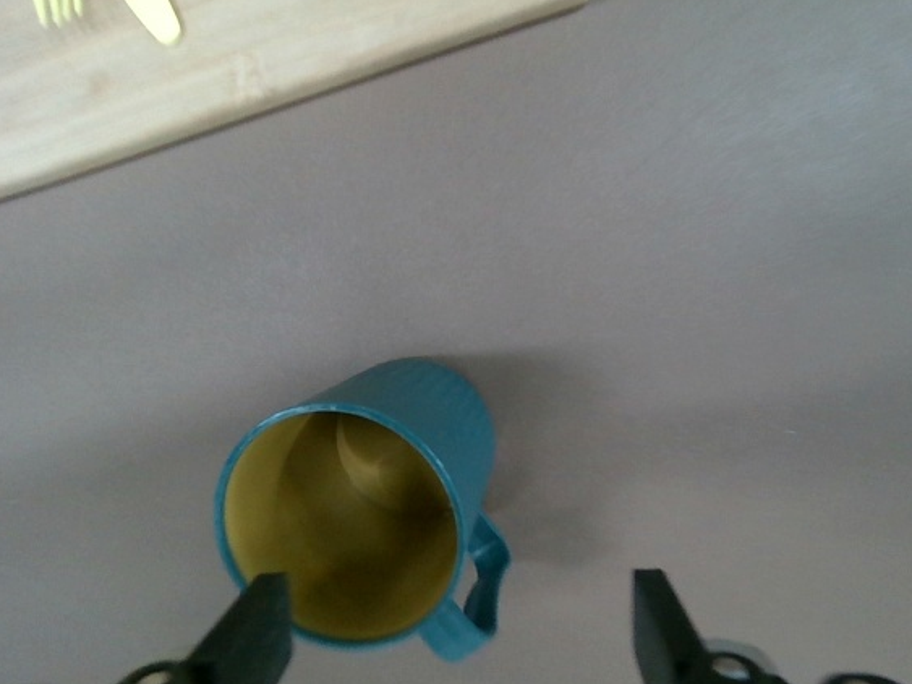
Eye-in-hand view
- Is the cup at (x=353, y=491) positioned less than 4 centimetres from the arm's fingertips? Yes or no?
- no
